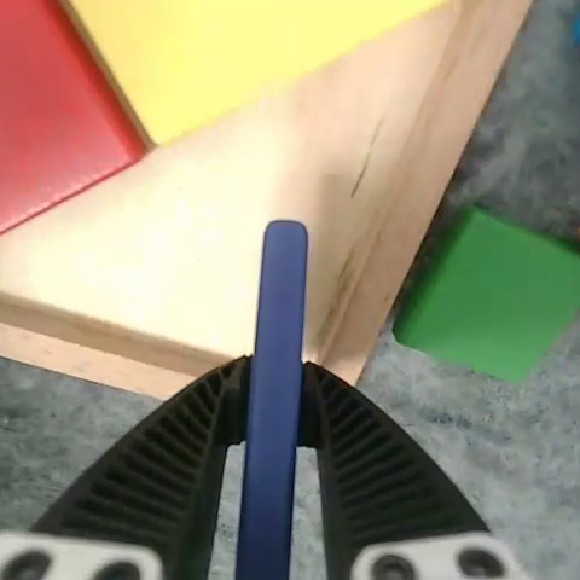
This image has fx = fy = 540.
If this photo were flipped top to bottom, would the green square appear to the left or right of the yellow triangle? right
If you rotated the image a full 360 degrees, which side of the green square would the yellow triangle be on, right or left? left
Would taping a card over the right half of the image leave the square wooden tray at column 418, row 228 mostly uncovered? no
